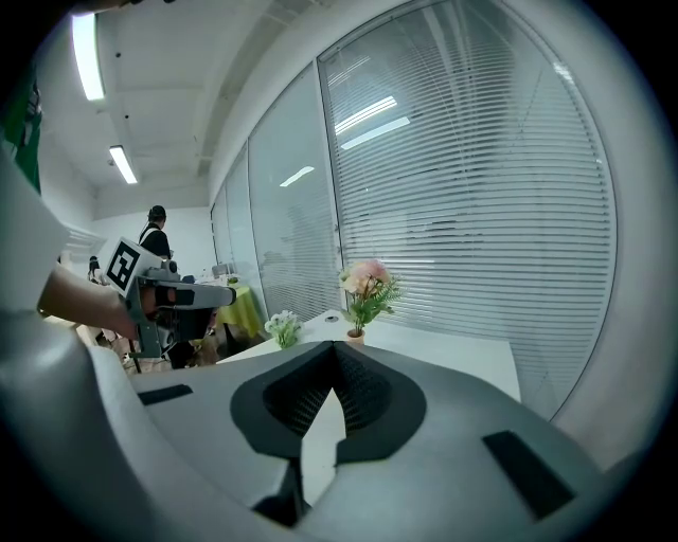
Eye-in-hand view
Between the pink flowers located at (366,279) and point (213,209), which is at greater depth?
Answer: point (213,209)
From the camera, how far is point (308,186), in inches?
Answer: 33.2
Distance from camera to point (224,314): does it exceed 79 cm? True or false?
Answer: True
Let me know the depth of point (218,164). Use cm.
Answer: 228.6
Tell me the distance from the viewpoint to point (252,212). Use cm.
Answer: 142.4
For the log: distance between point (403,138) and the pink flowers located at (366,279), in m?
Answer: 0.561
